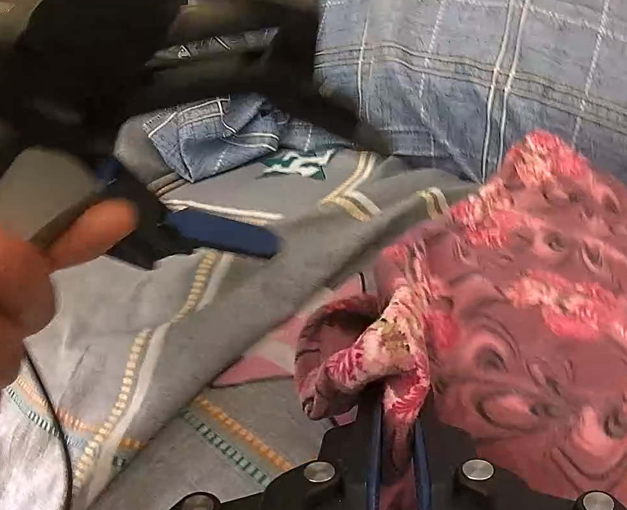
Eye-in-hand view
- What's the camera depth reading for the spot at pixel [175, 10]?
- approximately 8.4 cm
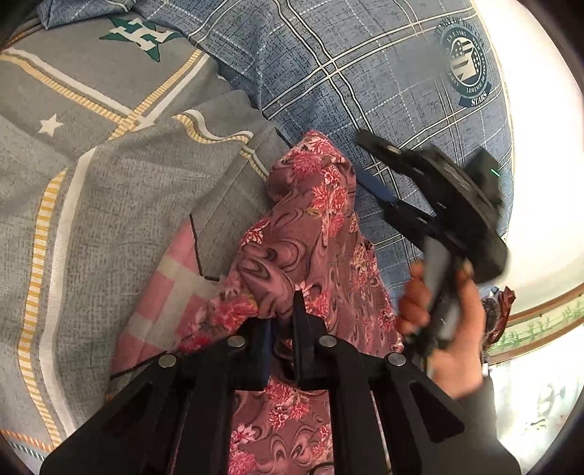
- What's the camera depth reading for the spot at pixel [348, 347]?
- approximately 7.8 cm
